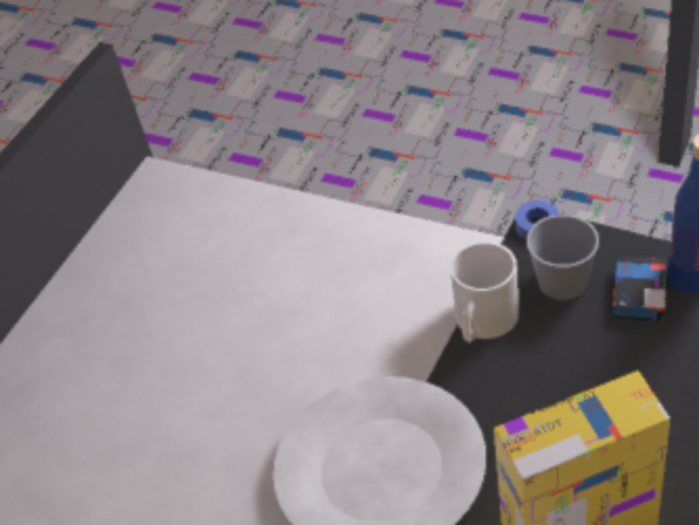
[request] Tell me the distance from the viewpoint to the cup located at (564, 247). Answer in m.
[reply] 1.52
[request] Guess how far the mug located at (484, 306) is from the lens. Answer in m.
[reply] 1.43
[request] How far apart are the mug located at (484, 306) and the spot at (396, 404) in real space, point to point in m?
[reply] 0.16
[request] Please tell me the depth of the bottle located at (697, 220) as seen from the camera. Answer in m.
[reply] 1.39
